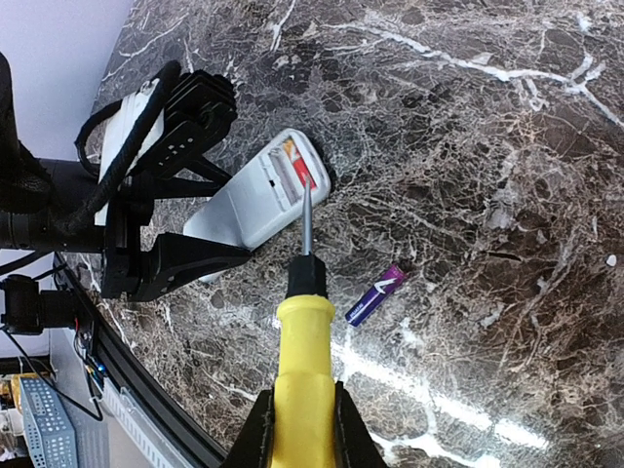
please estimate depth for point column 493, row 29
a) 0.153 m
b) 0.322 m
a
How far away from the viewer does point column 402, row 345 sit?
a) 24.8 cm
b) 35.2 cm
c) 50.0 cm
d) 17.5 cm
d
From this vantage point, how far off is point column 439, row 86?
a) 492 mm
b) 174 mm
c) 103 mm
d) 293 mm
b
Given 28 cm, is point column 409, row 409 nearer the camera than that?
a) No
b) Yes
b
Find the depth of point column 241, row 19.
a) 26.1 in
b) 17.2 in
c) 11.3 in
c
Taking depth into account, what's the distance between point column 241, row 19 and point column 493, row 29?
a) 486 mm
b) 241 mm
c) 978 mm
b
